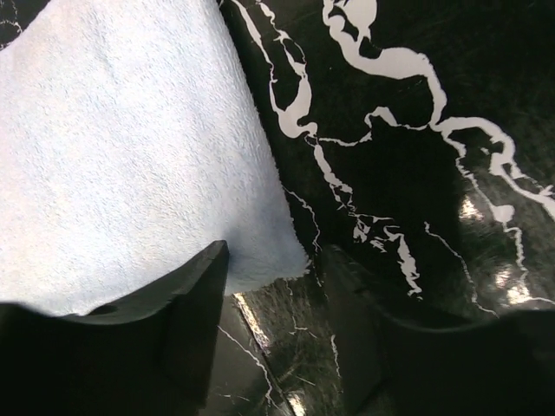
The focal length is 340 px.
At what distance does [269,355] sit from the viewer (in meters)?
0.17

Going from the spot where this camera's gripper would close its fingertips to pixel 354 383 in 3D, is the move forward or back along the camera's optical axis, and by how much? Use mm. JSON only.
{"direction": "back", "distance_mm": 56}

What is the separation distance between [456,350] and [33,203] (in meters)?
0.24

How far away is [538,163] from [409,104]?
50mm

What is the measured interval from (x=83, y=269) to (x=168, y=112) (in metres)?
0.11

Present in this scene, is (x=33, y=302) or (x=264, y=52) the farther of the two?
(x=33, y=302)

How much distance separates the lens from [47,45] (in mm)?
182

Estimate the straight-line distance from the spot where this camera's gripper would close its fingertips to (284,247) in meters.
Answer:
0.006

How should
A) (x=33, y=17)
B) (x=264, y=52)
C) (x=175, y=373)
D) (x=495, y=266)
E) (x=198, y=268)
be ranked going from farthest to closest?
(x=33, y=17), (x=264, y=52), (x=495, y=266), (x=198, y=268), (x=175, y=373)

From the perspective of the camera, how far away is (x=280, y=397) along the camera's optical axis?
6.82 inches

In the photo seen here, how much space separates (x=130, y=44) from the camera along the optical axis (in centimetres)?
16.3

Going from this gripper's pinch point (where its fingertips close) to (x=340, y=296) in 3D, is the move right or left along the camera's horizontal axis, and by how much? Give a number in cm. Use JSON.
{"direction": "right", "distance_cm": 2.2}

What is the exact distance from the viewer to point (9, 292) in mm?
229

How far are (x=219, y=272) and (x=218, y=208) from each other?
0.04 meters

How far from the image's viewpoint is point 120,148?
17.6 centimetres

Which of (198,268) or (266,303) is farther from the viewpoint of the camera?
(266,303)

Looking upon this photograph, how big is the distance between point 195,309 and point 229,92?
0.326ft

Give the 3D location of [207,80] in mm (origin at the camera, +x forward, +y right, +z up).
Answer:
(153, -32, 60)

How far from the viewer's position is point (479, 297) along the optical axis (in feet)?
0.44

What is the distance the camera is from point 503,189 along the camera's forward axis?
12.5 centimetres

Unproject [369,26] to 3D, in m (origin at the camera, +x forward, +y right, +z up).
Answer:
(0.135, 0.037, 0.075)

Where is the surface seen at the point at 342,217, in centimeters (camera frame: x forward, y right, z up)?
(15.0, 2.8, -0.3)

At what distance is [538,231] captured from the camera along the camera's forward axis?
0.403ft

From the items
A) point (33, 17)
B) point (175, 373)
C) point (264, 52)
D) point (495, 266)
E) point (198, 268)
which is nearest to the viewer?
point (175, 373)

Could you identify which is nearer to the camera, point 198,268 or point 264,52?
point 198,268

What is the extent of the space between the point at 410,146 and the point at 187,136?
99 mm

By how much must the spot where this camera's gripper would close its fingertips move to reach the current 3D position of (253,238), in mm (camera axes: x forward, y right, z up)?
(1, -9, 7)
